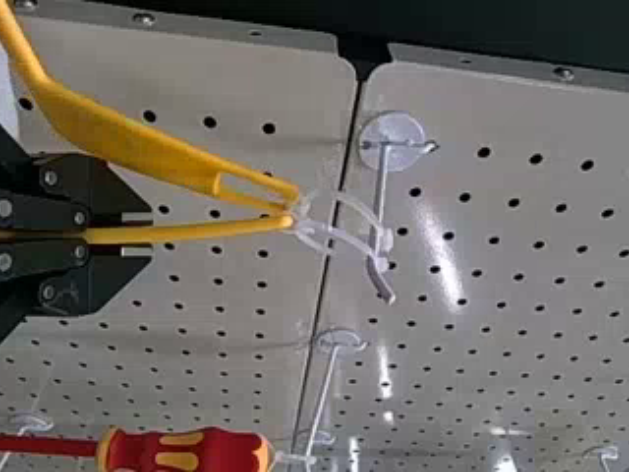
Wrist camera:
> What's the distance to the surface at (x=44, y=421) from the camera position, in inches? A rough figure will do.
Looks like 16 inches.
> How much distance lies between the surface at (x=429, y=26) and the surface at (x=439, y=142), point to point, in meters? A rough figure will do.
Best guess: 0.06 meters.
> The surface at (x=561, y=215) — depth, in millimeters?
Maybe 249 millimeters.
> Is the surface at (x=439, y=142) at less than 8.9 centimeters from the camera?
nope
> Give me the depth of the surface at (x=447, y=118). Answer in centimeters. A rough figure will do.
Depth: 21 centimeters.
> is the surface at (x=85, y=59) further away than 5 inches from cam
yep
